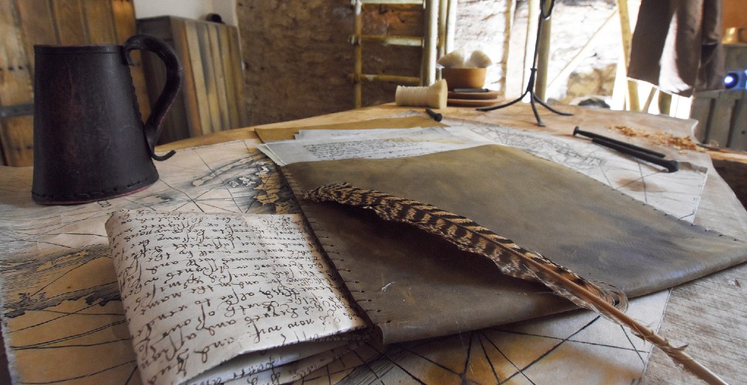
(1) please estimate depth for the wooden bowl
Solution: roughly 4.2 feet
(2) Which sits closer to the camera, pixel (275,26) or pixel (682,61), in this frame?
Solution: pixel (682,61)
(3) i need the depth for pixel (79,175)
Solution: roughly 1.9 feet
(4) Range to pixel (9,9)?
Solution: roughly 3.9 feet
(5) Roughly how far is the wooden bowl at (463,78) from pixel (79,175) in the actual scene?
Solution: roughly 3.1 feet
(6) Estimate how far pixel (9,9) lies from pixel (682,61) in the physical scene.
Solution: roughly 5.3 feet
